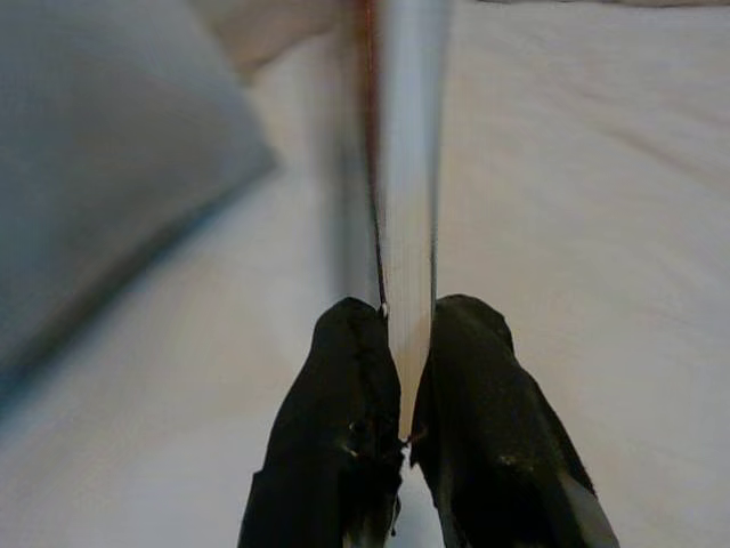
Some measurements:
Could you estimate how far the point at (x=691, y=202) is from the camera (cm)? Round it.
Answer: The camera is 41 centimetres from the point at (x=691, y=202).
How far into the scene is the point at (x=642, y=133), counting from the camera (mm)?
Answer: The point at (x=642, y=133) sits about 509 millimetres away.
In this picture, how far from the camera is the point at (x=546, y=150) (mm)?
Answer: That's 481 millimetres.
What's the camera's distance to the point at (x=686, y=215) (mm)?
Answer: 395 millimetres or so.
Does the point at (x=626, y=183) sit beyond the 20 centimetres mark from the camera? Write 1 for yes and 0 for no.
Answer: 1
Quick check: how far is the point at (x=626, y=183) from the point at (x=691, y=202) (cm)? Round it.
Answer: 5 centimetres
